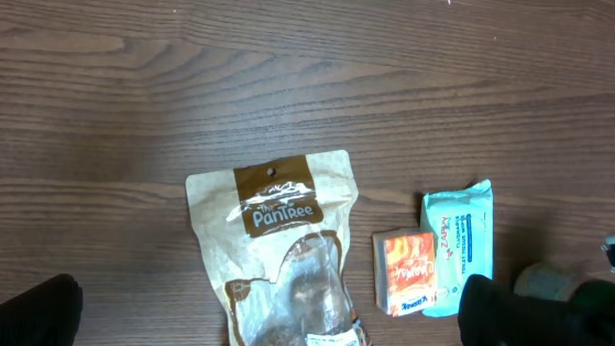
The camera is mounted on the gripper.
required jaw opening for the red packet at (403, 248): 6 centimeters
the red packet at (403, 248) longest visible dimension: 8 centimeters
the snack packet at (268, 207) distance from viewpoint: 31 centimeters
